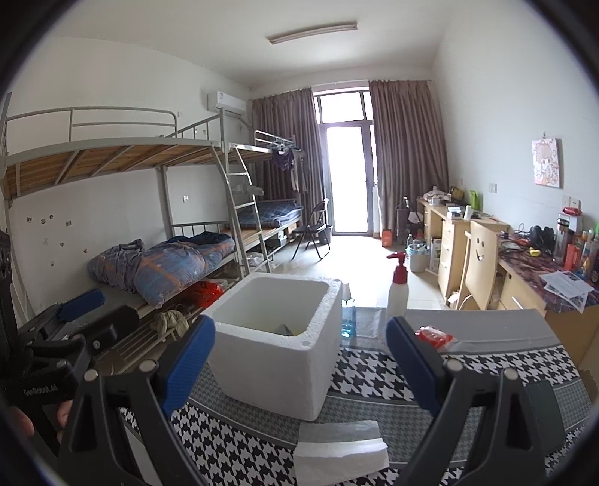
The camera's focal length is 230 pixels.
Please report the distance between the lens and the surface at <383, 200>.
about 349.3 centimeters

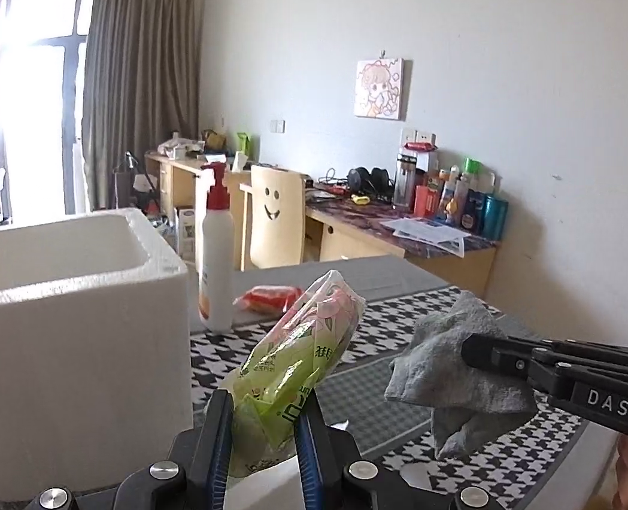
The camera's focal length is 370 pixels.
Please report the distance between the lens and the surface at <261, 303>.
about 48.7 centimeters

